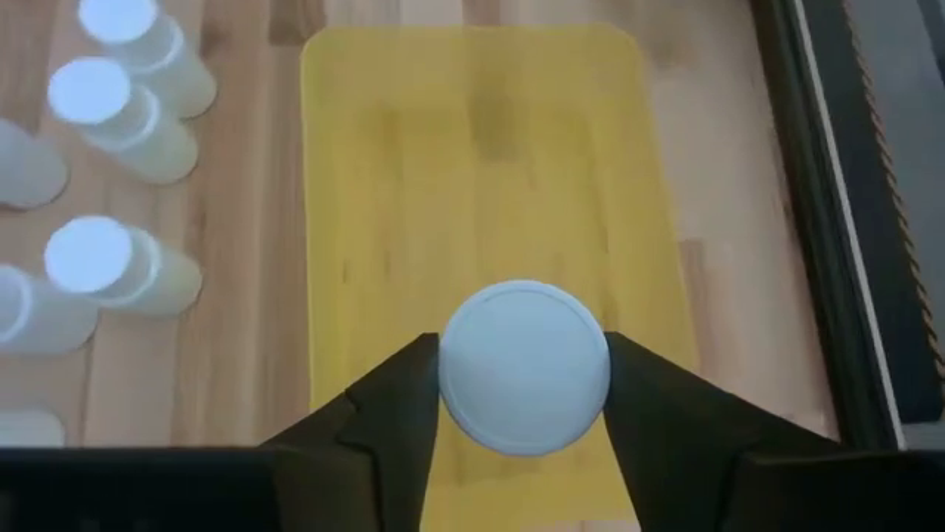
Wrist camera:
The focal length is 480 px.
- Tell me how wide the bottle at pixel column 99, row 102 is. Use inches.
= 1.5
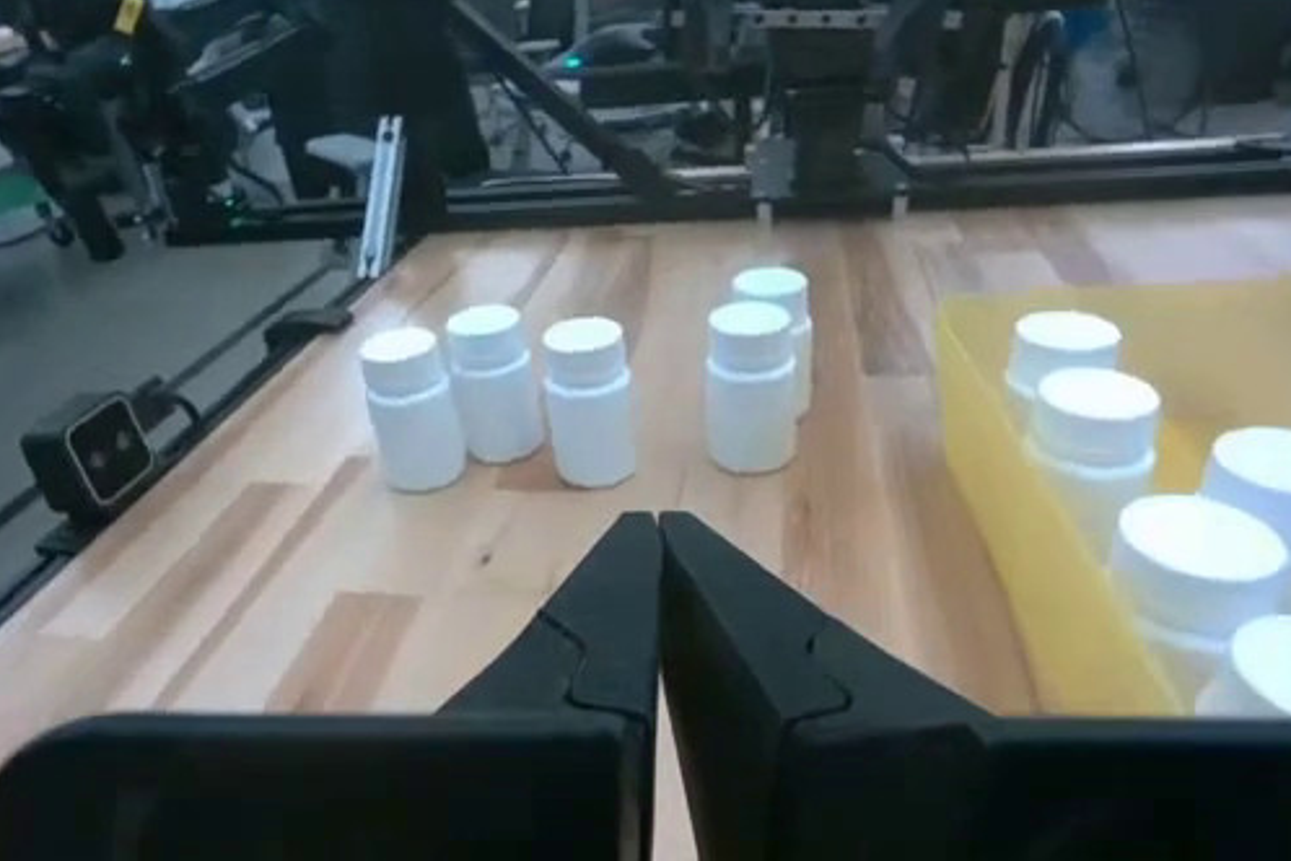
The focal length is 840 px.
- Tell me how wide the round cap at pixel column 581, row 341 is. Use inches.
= 1.3
